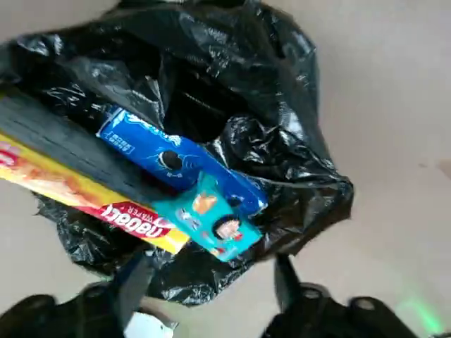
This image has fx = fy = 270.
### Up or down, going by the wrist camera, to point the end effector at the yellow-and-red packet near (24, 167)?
I'd say up.

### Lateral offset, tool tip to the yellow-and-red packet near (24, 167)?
Around 0.135 m left.

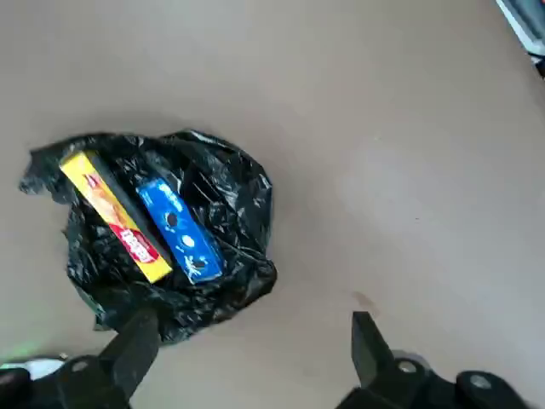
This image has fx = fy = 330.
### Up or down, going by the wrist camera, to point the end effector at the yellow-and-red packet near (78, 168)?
I'd say up.

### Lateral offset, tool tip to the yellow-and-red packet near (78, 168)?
Around 0.245 m left.

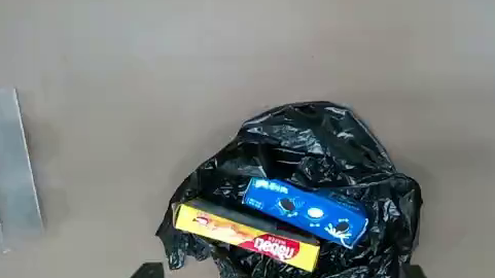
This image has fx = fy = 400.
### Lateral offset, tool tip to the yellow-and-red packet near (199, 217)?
Around 0.142 m left.

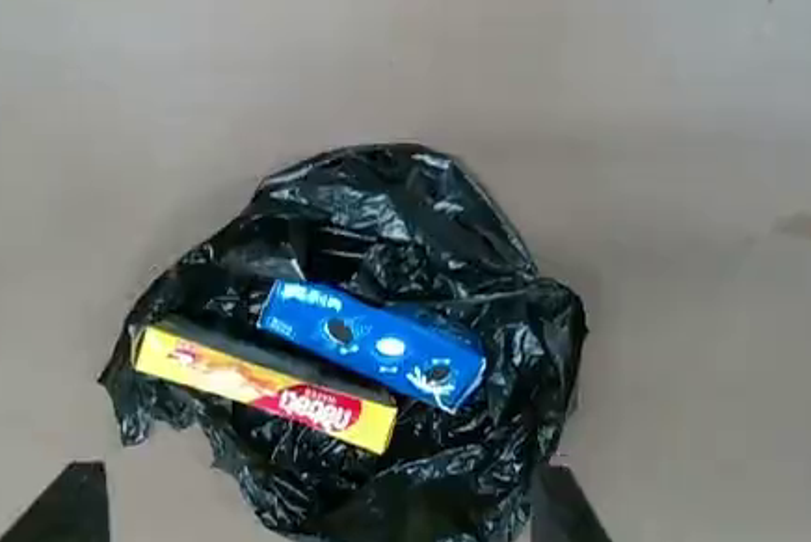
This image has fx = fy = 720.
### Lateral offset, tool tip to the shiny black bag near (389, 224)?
Around 0.021 m right.

